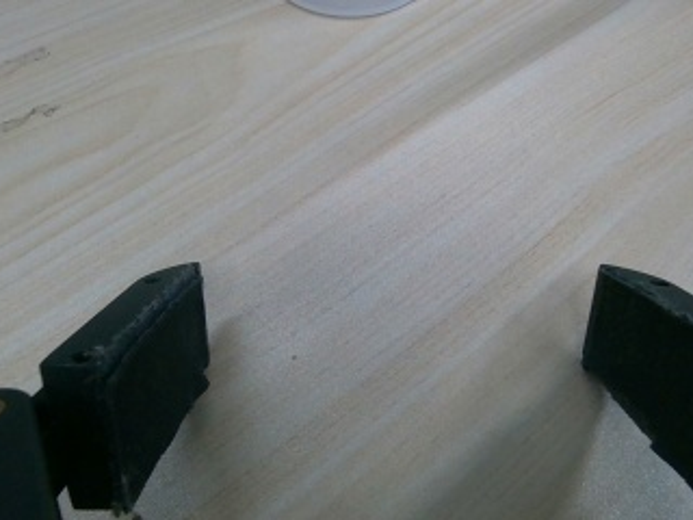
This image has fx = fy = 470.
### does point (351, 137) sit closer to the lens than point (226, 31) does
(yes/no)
Yes.

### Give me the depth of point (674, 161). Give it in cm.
12.9cm.

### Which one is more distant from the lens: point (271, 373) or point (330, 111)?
Point (330, 111).

